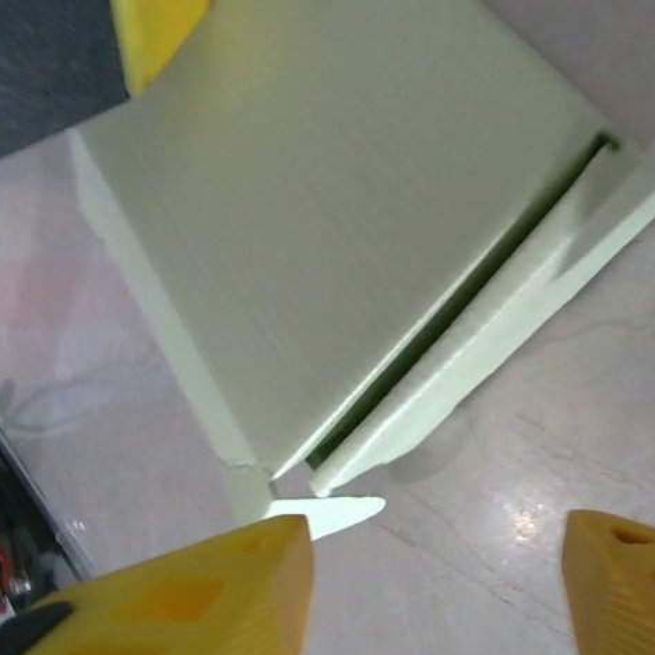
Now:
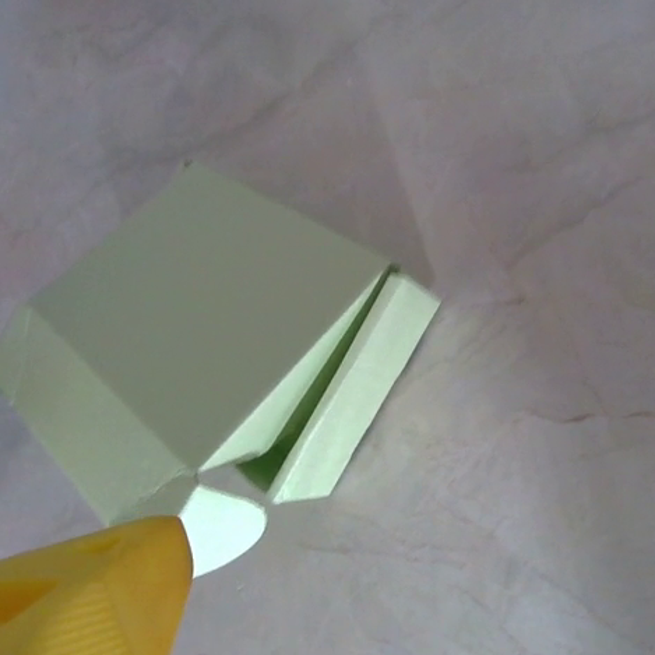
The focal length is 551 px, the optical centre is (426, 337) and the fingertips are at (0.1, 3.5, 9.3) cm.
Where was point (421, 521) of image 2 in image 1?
[523, 556]
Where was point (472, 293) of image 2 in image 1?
out of view
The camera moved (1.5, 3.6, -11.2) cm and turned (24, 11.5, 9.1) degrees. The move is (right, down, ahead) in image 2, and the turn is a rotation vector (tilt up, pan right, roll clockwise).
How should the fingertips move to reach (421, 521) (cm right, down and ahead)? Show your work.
In image 1: (523, 556)
Lens distortion: small
With the camera's turn undone = (523, 556) rotated by (-24, -11.5, -9.1) degrees = (488, 871)
Parallax in y = 871 - 521 = 350 px
Pixels from centre = 871 - 337 = 534 px
Depth = (focal length × move down - pixels from centre × move ahead) / parallax = (551 × 3.6 - 534 × (-11.2)) / 350 = (1983.6 - (-5980.8)) / 350 = 7964.4 / 350 = 22.8 cm
Right of the camera = (x - centre x) × depth / focal length = (421 - 426) × 22.8 / 551 = -0.2 cm
Down from the camera = (y - centre y) × depth / focal length = (521 - 337) × 22.8 / 551 = 7.6 cm
From the fingertips = (right, down, depth) - fingertips = (-0.2, 7.6, 22.8) - (0.1, 3.5, 9.3) = (-0.3, 4.1, 13.5) cm
Between the fingers? no
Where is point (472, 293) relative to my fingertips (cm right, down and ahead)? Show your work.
In image 1: out of view, so can't triangulate
Estimated depth ≈ 24.1 cm
Right of the camera = (x - centre x) × depth / focal length = (472 - 426) × 24.1 / 551 = 2.0 cm
Down from the camera = (y - centre y) × depth / focal length = (293 - 337) × 24.1 / 551 = -1.9 cm
From the fingertips = (right, down, depth) - fingertips = (2.0, -1.9, 24.1) - (0.1, 3.5, 9.3) = (1.9, -5.4, 14.8) cm
Between the fingers? no
